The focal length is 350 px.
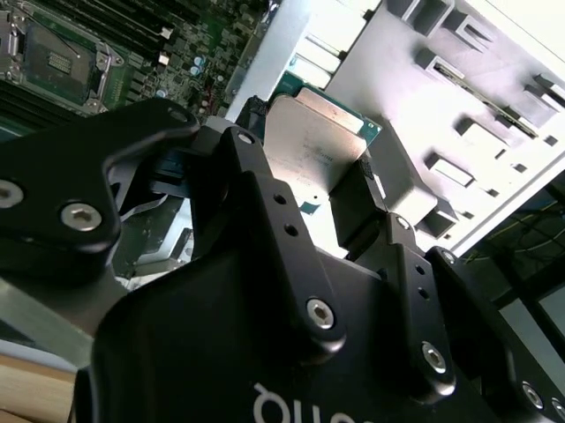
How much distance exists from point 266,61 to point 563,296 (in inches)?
59.08

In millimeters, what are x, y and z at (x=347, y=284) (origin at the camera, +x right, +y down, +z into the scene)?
(17, 19, 90)

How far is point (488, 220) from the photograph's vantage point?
0.446 m

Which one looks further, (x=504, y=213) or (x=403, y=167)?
(x=504, y=213)

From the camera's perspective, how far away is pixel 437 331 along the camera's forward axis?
83 millimetres

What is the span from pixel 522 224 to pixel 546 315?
0.382 metres

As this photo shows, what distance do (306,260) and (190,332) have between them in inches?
1.15

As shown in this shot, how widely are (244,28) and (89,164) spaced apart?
10.65 inches

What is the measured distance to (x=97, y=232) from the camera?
2.47 inches

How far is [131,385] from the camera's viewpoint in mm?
51

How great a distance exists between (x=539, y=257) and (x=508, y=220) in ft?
1.037

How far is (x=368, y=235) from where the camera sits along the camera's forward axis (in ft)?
0.439

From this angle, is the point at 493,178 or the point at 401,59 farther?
the point at 493,178

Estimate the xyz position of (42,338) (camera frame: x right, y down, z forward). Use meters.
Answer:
(-0.043, 0.024, 0.063)

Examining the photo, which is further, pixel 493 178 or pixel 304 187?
pixel 493 178

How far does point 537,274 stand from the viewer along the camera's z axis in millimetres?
1598

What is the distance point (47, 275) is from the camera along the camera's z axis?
0.201ft

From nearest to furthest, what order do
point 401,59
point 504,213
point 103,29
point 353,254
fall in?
point 353,254 → point 103,29 → point 401,59 → point 504,213

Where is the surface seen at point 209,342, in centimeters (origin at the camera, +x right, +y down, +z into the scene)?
(-1.2, 2.3, 6.1)

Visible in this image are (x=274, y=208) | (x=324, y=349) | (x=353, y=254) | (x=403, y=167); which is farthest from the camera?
(x=403, y=167)

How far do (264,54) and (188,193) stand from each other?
0.095m

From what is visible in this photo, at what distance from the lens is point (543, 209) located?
1361 mm

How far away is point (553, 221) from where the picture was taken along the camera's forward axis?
143.2 centimetres
